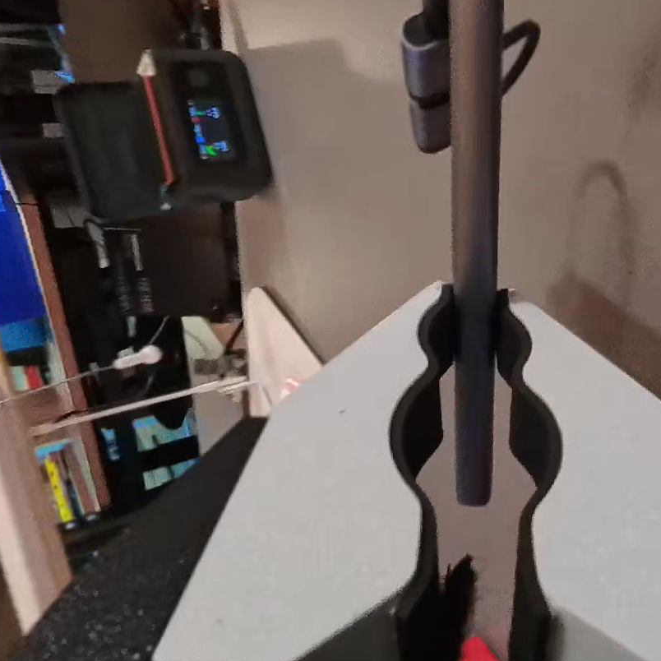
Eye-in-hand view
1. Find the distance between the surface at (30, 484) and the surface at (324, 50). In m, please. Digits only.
0.273
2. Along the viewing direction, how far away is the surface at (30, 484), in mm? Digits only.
397
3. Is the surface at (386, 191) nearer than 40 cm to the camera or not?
Yep
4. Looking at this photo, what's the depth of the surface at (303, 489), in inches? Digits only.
3.4
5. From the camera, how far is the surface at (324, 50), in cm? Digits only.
30.6
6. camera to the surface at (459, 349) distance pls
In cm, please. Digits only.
13.2
